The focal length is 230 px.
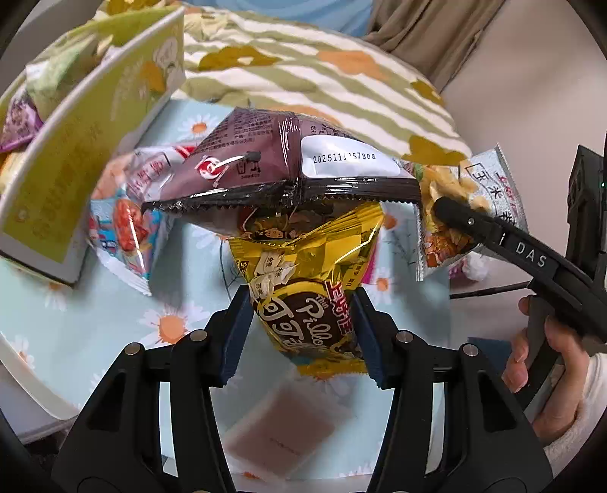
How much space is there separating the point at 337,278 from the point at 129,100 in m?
0.235

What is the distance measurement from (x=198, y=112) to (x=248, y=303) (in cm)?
25.2

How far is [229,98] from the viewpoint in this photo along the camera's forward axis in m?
0.502

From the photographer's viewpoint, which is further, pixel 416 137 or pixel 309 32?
pixel 309 32

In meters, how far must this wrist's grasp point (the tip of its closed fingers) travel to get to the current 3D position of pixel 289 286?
0.038

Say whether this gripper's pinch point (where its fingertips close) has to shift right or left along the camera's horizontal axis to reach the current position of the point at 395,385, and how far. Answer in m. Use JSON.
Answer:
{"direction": "right", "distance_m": 0.031}

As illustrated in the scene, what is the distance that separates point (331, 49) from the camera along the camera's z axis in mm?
699

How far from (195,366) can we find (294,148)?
0.089 m

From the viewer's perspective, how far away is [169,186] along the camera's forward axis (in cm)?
8.7

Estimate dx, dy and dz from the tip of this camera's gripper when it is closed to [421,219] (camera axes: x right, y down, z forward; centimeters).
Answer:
(9.8, -4.5, 4.3)

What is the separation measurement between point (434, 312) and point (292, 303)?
0.202 metres

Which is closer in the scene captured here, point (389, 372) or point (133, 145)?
point (389, 372)

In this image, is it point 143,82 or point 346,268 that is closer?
point 346,268

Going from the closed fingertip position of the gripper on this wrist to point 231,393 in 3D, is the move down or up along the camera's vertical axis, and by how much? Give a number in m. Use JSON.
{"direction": "down", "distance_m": 0.098}

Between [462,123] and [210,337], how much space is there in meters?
1.260

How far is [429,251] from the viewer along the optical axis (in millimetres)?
166

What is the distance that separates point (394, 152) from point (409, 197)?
0.548 metres

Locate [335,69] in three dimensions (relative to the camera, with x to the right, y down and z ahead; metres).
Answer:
(0.113, -0.545, 0.643)

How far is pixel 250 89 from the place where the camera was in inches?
20.43

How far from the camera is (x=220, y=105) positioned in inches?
10.03

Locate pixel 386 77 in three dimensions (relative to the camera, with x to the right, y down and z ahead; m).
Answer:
(0.319, -0.590, 0.708)

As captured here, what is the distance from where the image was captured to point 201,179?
8.7cm

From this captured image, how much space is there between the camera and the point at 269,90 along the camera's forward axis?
53.5 cm

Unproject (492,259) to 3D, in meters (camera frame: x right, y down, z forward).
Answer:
(0.663, 0.096, 0.611)

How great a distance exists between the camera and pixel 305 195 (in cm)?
9.0

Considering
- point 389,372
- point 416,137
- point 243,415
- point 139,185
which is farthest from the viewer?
point 416,137

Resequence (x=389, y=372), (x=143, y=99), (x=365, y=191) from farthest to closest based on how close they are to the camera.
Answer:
(x=143, y=99) > (x=365, y=191) > (x=389, y=372)
